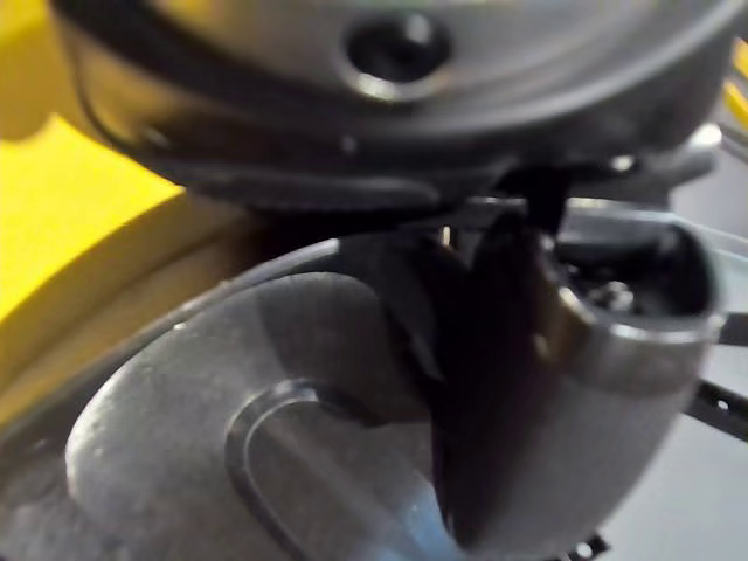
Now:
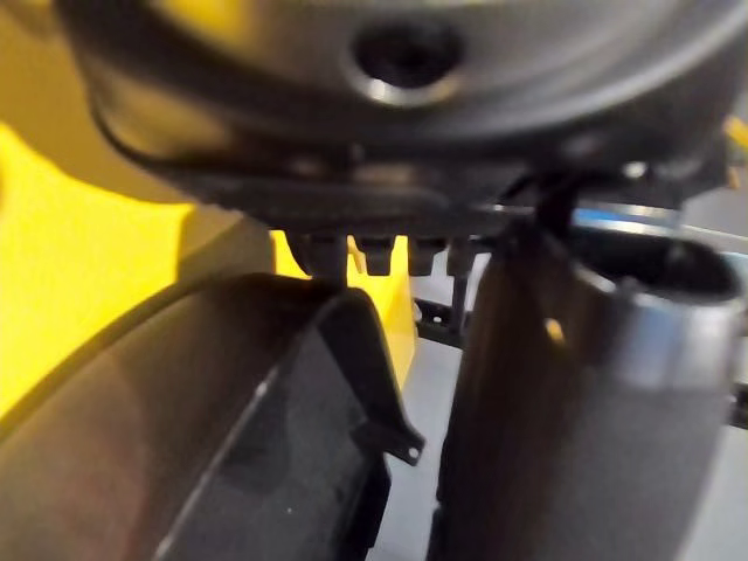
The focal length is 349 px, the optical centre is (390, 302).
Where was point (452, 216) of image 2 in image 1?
on the gripper
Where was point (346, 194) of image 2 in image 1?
on the gripper
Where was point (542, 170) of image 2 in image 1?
on the gripper
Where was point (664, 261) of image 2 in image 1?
on the gripper
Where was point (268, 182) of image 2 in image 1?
on the gripper
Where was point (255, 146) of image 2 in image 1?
on the gripper
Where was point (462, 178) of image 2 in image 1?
on the gripper
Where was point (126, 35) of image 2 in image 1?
on the gripper
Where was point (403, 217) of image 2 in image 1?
on the gripper
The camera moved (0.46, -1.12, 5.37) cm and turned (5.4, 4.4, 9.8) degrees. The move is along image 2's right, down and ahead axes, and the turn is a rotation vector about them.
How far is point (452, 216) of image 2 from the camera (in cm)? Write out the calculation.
Match in image 1: it moves with the camera, so can't triangulate
Depth ~ 6.0 cm
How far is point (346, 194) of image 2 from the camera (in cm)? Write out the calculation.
Match in image 1: it moves with the camera, so can't triangulate
Depth ~ 5.5 cm
